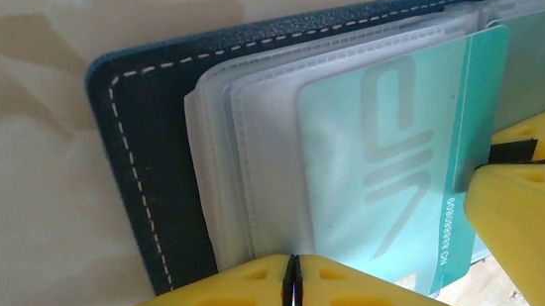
In the pointing direction, the distance still to close between the jaws and the teal credit card @ (x=396, y=131) is 0.9 centimetres.
To line the gripper up with the card holder @ (x=139, y=86), it needs to move 2.6 centimetres to the left.
From the viewpoint of this photo, the card holder @ (x=139, y=86) is 6.5 centimetres away.
Getting the TCP in line with the teal credit card @ (x=396, y=131) takes 2.3 centimetres to the right and 3.3 centimetres up.
